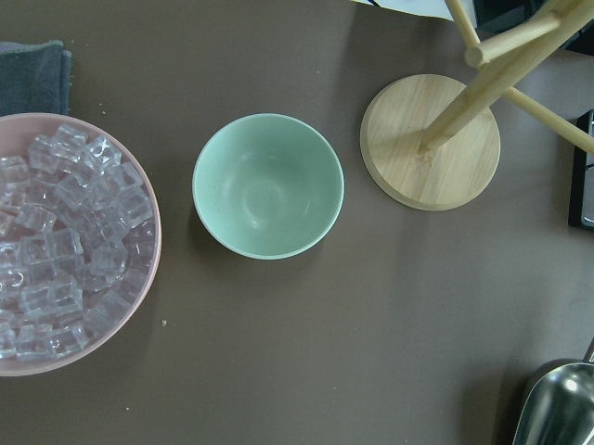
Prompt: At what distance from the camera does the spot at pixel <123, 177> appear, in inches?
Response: It's roughly 13 inches from the lens.

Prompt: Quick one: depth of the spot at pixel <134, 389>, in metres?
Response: Depth: 0.40 metres.

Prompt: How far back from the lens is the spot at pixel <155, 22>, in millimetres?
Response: Depth: 463 millimetres.

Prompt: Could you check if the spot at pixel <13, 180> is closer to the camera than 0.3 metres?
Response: no

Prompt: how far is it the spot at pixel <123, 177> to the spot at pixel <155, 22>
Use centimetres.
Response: They're about 22 centimetres apart.

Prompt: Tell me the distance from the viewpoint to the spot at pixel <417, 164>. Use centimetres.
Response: Approximately 44 centimetres.

